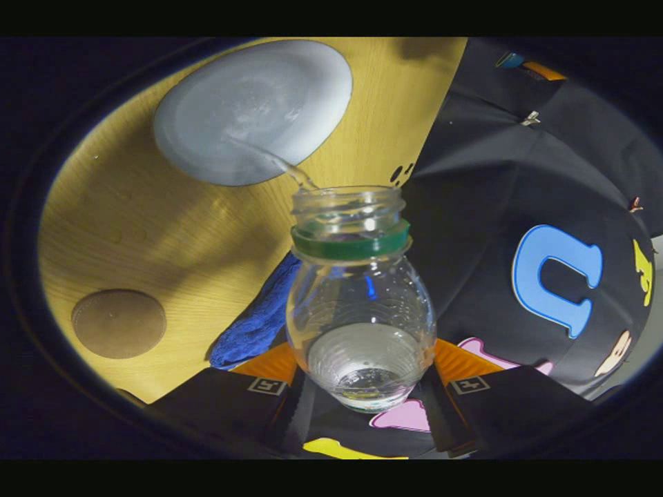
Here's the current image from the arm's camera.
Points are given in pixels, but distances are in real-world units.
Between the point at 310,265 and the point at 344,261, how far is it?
1.7 centimeters

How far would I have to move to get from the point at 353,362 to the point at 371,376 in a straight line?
1.3 centimeters

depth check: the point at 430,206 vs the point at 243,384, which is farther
The point at 430,206

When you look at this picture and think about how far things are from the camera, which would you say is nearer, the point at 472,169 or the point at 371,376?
The point at 371,376

